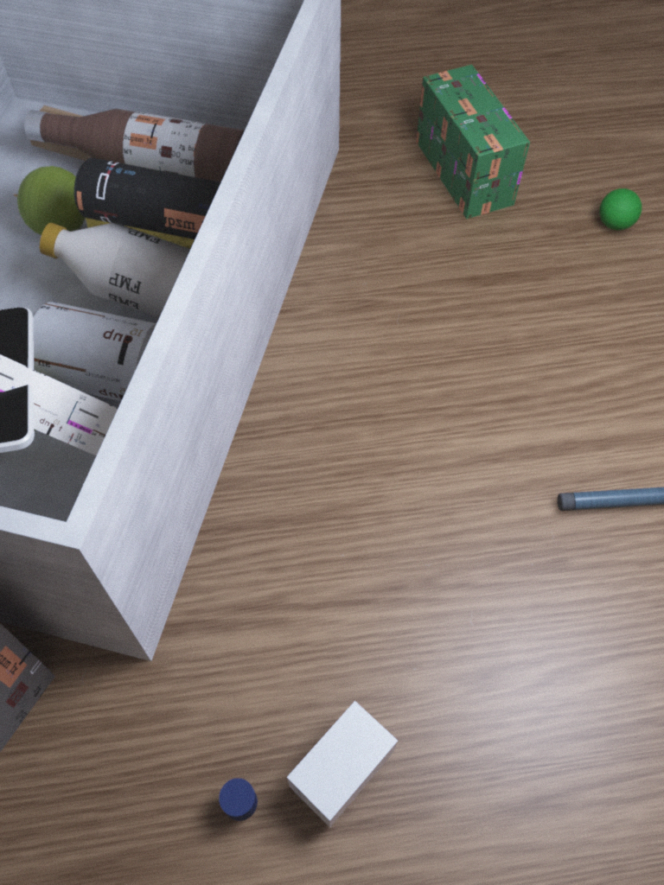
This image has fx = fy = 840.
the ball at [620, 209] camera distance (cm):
85.7
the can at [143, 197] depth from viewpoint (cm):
73.0
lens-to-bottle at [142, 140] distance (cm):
84.2
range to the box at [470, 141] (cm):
83.4
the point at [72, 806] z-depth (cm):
60.4
